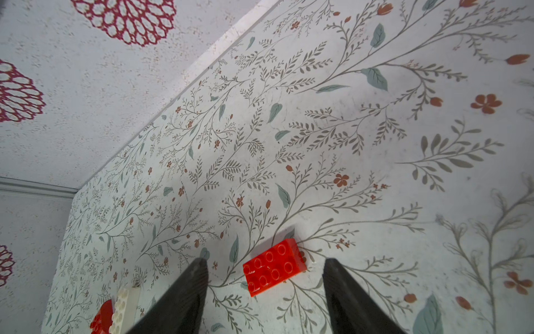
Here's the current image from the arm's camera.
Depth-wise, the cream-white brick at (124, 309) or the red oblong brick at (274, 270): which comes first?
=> The red oblong brick is closest.
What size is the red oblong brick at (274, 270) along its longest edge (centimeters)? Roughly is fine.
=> I make the red oblong brick at (274, 270) about 7 cm.
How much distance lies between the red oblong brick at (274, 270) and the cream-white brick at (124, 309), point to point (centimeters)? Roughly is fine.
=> Around 31 cm.
